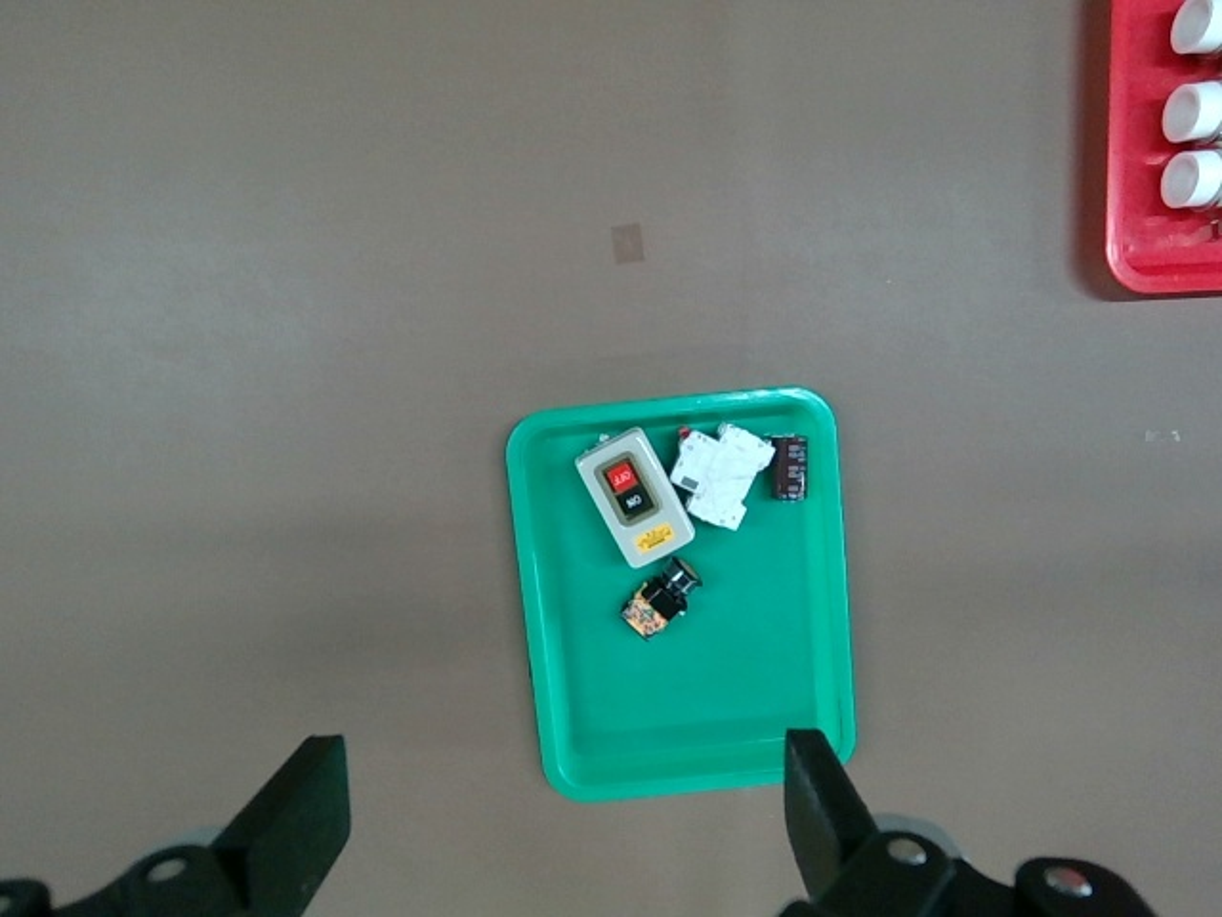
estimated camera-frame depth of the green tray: 0.643 meters
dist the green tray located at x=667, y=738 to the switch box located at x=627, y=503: 0.225 meters
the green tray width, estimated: 0.266 meters
